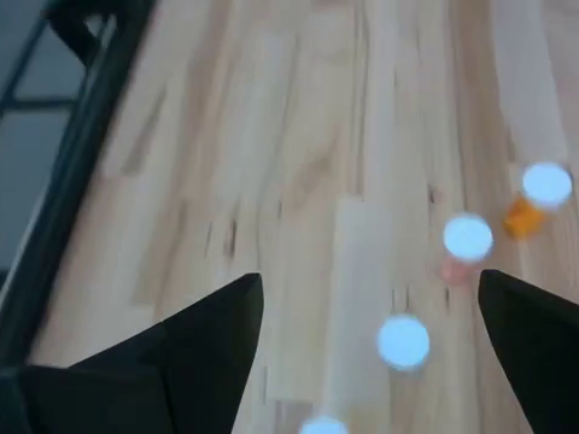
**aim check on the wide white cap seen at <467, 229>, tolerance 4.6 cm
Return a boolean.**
False

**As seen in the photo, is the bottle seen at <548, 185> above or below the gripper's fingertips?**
Above

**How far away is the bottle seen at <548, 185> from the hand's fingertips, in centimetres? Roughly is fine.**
16

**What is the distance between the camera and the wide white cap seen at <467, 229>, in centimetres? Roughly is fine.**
22

